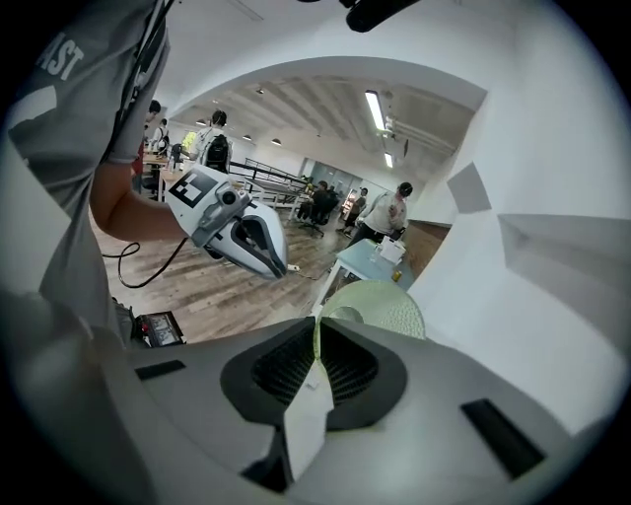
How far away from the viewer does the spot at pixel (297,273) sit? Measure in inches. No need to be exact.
About 82 in from the camera.
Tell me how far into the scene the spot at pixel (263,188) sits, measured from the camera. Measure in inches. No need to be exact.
It's roughly 113 in from the lens.
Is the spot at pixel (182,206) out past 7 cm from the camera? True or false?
true
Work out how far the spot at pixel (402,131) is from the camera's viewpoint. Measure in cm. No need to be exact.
It's 207 cm away.
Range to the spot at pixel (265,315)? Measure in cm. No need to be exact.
Maybe 132 cm.
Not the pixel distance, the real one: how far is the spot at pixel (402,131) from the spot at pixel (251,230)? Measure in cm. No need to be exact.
Roughly 328 cm in a straight line.
